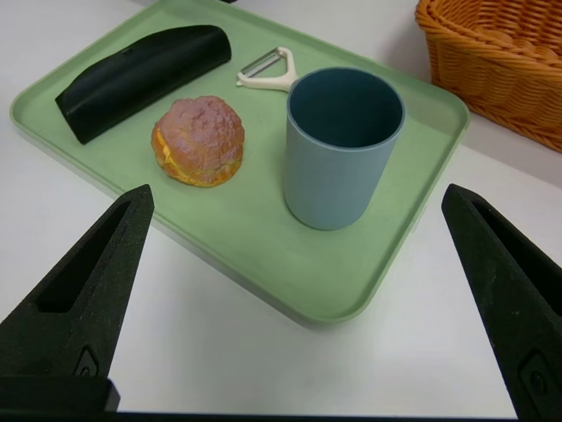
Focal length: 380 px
Q1. What length does the blue-grey cup have?
(A) 8.1 centimeters (B) 4.1 centimeters (C) 11.4 centimeters (D) 5.7 centimeters
A1. (C)

Q2. Give me the width of the blue-grey cup, please.
(A) 6.5 centimeters (B) 9.4 centimeters
A2. (A)

Q3. How broad is the bun?
(A) 1.5 centimeters (B) 2.6 centimeters (C) 7.5 centimeters (D) 4.4 centimeters
A3. (C)

Q4. Find the distance between the bun @ (199, 132) and the blue-grey cup @ (345, 106).
(A) 21.1 centimeters (B) 10.8 centimeters (C) 41.3 centimeters
A4. (B)

